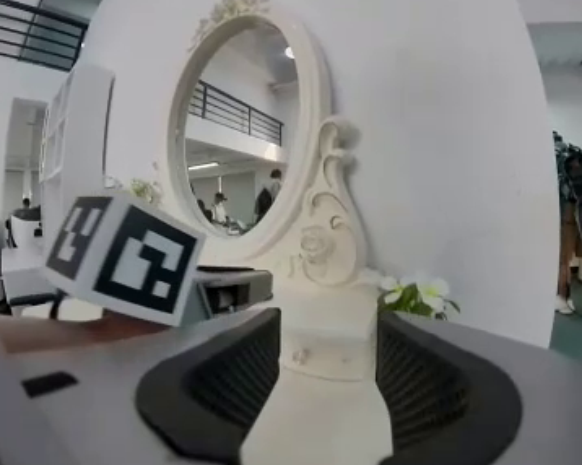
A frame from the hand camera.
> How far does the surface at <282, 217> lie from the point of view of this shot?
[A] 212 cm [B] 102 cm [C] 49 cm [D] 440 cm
C
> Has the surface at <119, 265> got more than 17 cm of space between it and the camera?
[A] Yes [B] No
B
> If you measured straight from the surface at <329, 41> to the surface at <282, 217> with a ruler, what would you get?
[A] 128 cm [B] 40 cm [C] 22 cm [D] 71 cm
B
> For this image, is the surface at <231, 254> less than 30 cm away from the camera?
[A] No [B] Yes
A
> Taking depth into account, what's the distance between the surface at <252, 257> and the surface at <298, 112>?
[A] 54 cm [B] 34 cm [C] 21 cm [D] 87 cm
B
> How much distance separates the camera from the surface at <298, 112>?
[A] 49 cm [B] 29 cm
A
